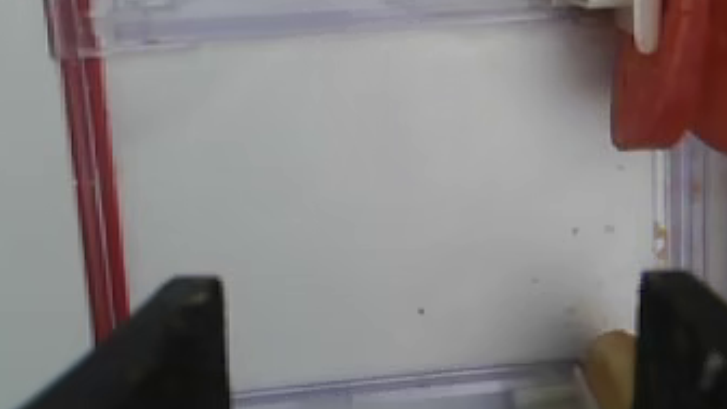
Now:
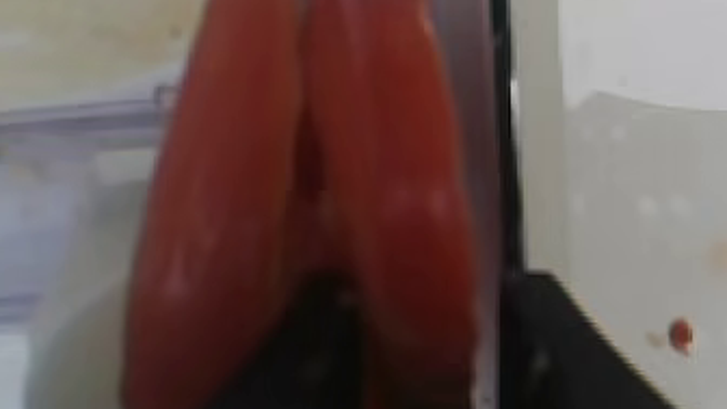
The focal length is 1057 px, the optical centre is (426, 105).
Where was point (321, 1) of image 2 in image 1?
out of view
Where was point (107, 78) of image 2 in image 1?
out of view
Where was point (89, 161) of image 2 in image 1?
out of view
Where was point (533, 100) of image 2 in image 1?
out of view
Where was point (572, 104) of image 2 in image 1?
out of view
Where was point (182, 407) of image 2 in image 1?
on the gripper
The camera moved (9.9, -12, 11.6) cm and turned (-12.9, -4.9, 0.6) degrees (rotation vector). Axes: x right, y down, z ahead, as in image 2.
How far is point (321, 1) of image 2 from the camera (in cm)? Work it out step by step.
Same point in image 1: out of view, so can't triangulate
Depth by eye ≈ 10.5 cm
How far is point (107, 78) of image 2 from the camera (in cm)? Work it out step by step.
Same point in image 1: out of view, so can't triangulate
Depth by eye ≈ 14.9 cm
